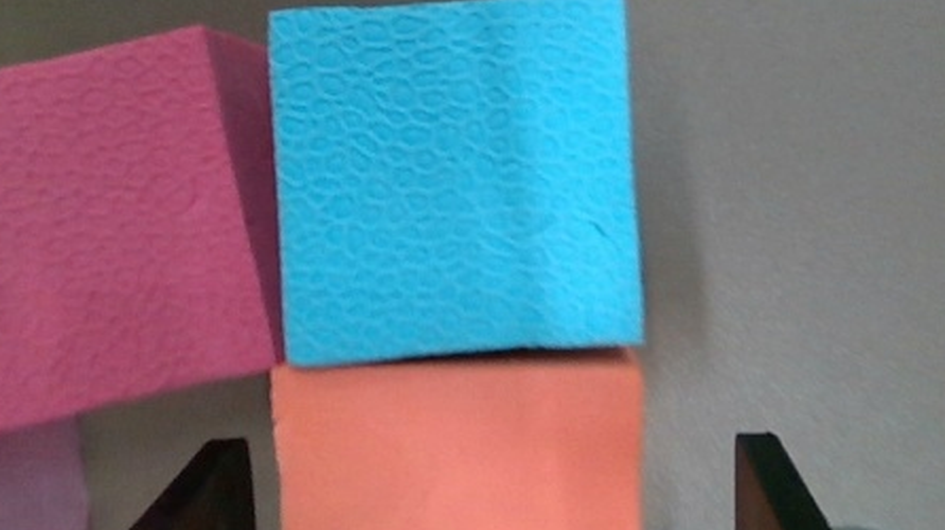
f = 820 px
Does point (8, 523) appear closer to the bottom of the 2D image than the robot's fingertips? yes
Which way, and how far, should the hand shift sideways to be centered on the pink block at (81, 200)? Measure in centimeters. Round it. left by 7
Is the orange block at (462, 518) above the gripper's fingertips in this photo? no
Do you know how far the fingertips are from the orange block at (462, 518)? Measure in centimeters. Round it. 3
